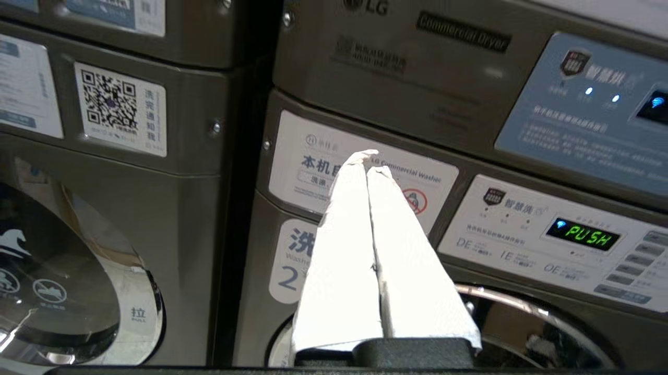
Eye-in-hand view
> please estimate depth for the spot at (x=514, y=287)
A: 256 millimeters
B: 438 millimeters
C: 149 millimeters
B
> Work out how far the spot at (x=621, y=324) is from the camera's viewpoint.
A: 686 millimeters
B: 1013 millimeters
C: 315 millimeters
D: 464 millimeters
D
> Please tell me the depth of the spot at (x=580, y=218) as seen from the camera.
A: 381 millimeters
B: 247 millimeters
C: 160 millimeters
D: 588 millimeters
A
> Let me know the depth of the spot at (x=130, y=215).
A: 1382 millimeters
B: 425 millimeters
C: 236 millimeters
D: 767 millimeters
B
